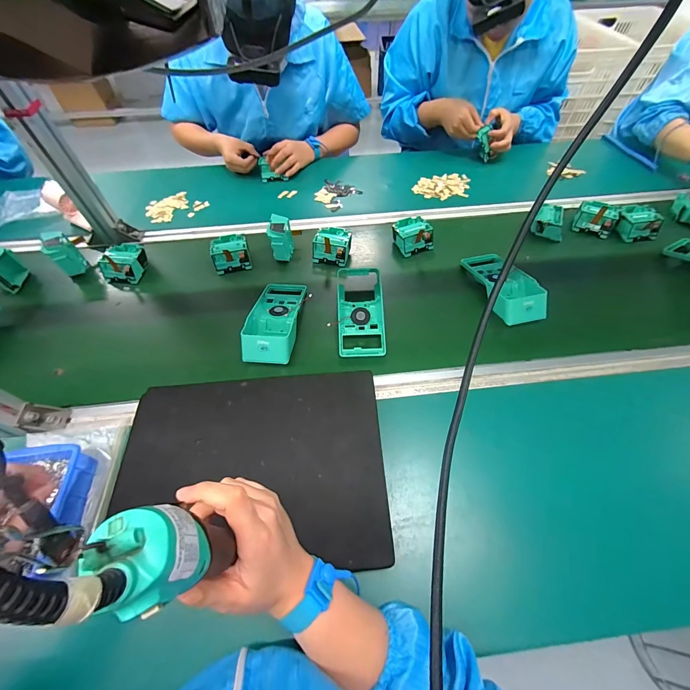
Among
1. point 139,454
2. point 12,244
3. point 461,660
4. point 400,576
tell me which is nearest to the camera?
point 461,660

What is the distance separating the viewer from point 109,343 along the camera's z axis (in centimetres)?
67.8

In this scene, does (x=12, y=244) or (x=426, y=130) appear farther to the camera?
(x=426, y=130)

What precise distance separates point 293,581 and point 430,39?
1.183 meters

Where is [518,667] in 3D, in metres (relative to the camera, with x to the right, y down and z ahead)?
(0.614, 1.139, 1.121)

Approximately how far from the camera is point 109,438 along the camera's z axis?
0.461m

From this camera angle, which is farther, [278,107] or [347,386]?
[278,107]

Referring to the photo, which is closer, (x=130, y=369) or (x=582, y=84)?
(x=130, y=369)

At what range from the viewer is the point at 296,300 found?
59.3 centimetres

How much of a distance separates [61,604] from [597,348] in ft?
2.309

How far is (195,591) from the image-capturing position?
0.742 ft

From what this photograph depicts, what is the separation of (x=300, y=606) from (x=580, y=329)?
0.620 meters

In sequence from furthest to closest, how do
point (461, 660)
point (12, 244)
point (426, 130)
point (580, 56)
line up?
point (580, 56)
point (426, 130)
point (12, 244)
point (461, 660)

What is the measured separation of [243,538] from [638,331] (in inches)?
28.09

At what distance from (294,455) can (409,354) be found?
0.250 metres

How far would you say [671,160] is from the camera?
79.4cm

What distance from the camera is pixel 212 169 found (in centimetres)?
86.6

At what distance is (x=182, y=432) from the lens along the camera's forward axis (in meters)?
0.449

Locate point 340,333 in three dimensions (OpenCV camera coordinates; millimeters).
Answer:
(-8, -20, 548)

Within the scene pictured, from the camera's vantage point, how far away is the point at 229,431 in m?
0.446

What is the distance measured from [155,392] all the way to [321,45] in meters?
0.917

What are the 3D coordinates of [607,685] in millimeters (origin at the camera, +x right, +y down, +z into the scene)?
(772, 1003, 932)

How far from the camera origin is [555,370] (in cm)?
51.9
